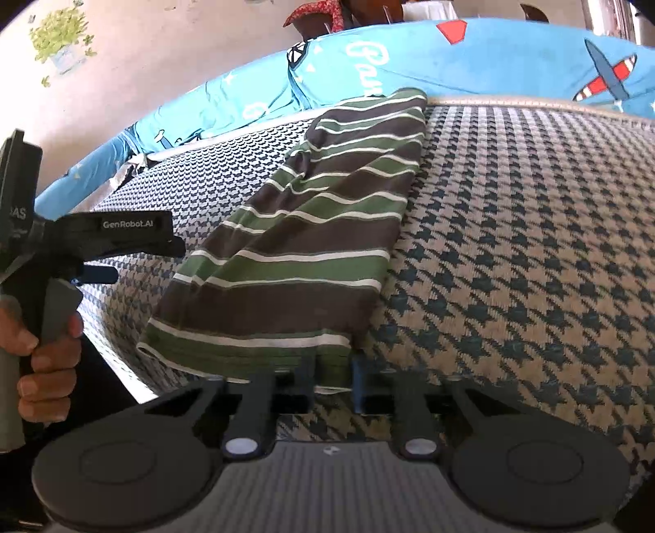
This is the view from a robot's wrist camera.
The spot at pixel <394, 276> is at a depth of 19.8 centimeters.
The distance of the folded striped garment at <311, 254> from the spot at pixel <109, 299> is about 29.9 centimeters.
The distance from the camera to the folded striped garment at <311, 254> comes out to 22.1 centimeters.
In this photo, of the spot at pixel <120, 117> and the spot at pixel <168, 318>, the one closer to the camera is the spot at pixel <168, 318>.
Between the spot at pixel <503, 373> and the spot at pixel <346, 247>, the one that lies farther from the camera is the spot at pixel <346, 247>.
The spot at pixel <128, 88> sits 103.9 centimeters from the camera.
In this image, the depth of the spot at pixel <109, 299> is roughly 32.4 centimeters.
